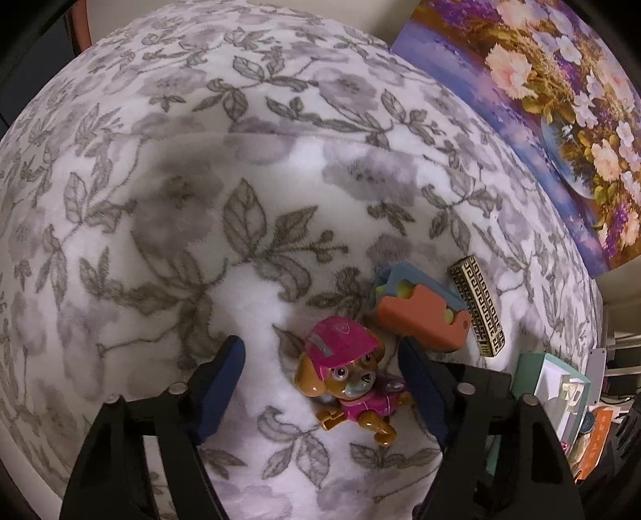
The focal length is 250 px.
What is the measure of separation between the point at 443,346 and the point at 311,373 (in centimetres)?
8.3

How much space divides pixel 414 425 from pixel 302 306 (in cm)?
11.1

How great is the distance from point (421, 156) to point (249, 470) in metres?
0.261

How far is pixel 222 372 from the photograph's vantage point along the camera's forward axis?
0.083 meters

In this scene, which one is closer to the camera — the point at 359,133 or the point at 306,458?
the point at 306,458

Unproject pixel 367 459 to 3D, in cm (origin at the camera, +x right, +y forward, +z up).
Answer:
(3.1, 12.3, -11.9)

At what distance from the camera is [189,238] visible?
0.125 meters

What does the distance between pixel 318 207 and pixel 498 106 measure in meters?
0.318

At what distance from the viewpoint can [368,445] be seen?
125 mm

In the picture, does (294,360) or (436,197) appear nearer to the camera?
(294,360)

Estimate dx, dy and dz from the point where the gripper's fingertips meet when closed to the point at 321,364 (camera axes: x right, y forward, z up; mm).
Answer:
(1, -31, -3)

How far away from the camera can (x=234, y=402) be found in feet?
0.375

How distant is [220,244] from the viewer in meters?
0.129

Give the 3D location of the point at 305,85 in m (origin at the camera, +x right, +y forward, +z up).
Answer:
(-0.012, 0.170, 0.168)

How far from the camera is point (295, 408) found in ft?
0.398

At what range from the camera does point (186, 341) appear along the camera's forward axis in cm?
11.4

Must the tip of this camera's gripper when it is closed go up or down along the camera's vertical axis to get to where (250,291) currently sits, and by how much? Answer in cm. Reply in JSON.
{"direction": "up", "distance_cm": 2.6}

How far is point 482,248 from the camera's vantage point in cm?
17.5

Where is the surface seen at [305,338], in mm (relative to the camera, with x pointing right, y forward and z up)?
(-8, 131, -34)

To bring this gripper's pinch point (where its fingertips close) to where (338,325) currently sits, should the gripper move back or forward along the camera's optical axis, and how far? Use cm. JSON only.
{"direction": "back", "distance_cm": 2.2}

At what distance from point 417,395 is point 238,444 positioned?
99mm

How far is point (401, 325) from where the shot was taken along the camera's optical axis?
0.127 meters

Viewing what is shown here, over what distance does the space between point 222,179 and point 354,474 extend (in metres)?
0.206

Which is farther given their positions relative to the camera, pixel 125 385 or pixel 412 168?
pixel 412 168

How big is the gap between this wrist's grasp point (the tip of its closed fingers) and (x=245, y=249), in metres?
0.063
